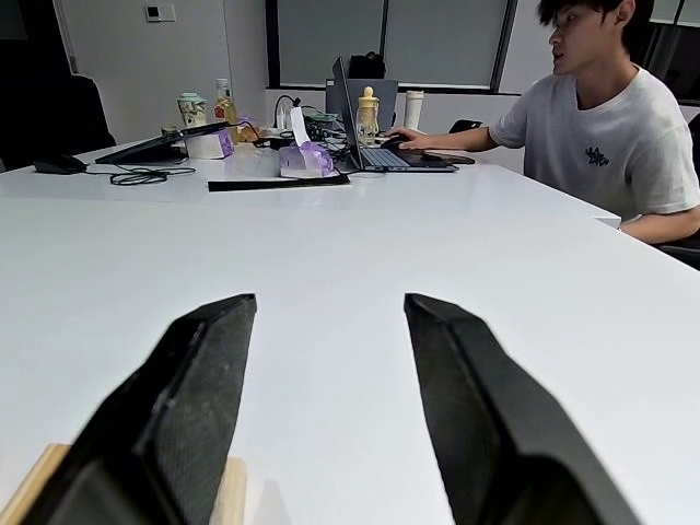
Query: How far does the purple tissue pack at (305, 161) lie from the point of view of this shot? Round it.
Result: 67 cm.
Query: Quick one: the desk at (361, 184) or the point at (450, 251), which is farther out from the camera?
Result: The desk at (361, 184).
Query: Please tell me the depth of the point at (617, 400) as seen from the camera. Round it.
Result: 20 cm.
Query: Depth estimate for the point at (183, 211), please. Round it.
Result: 48 cm.
